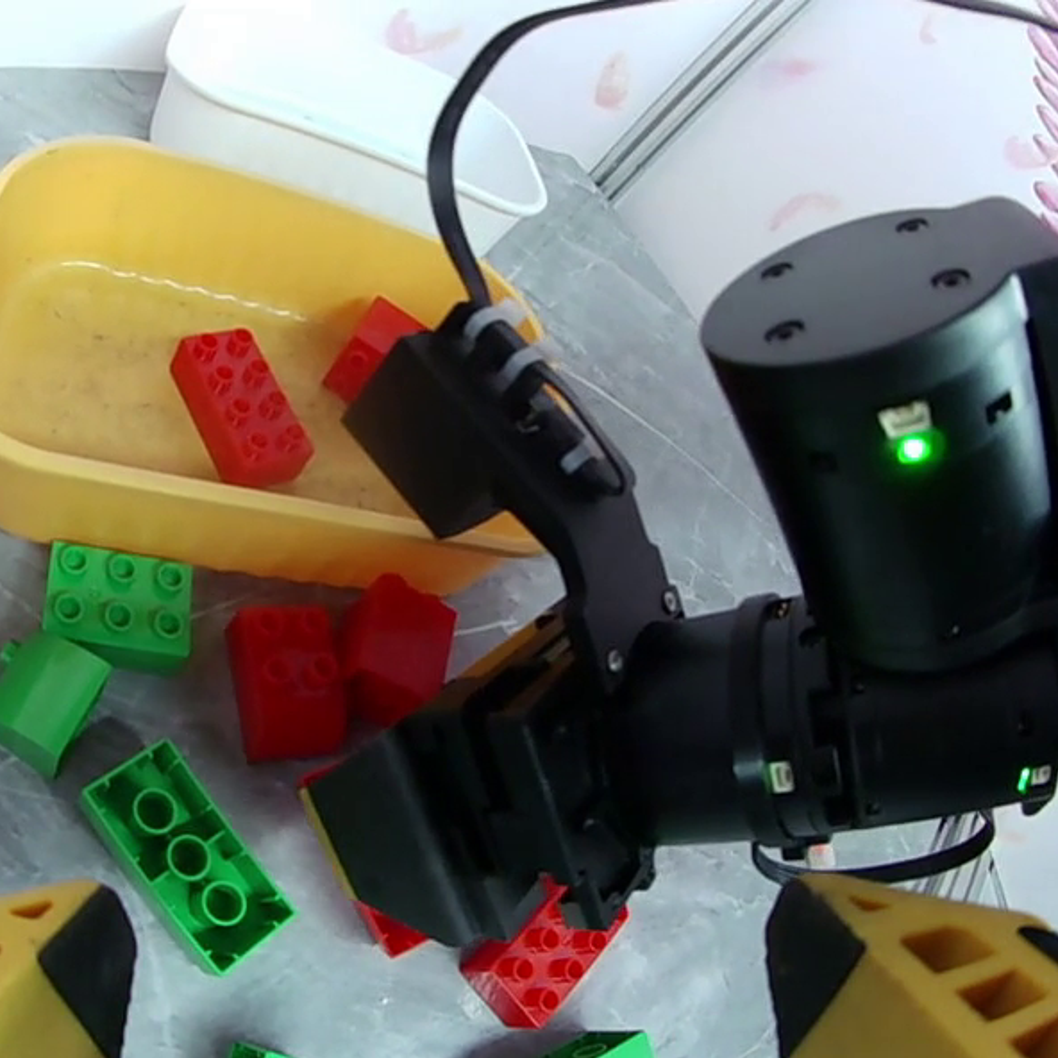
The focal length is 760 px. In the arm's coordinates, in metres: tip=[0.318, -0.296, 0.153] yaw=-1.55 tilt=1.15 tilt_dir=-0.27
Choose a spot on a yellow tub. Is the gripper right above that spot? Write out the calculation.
Yellow tub: at (120, 519)
Spot straight below the gripper: (212, 951)
Offset right in the image ≈ -0.051 m
Offset up in the image ≈ 0.115 m
Image right, in the arm's axes = (cos(yaw), sin(yaw)) = (cos(-1.55), sin(-1.55)) = (0.021, -1.000)
Image up, in the arm's axes = (-sin(yaw), cos(yaw)) = (1.000, 0.021)
Move = offset right × image right + offset up × image up = -0.051 × (0.021, -1.000) + 0.115 × (1.000, 0.021) = (0.114, 0.053) m
Goal = tip + move = (0.318, -0.296) + (0.114, 0.053) = (0.432, -0.243) m
Length of the move = √(0.114² + 0.053²) = 0.126 m
Lined up (within 0.02 m)? 0.126 ≥ 0.02, so no
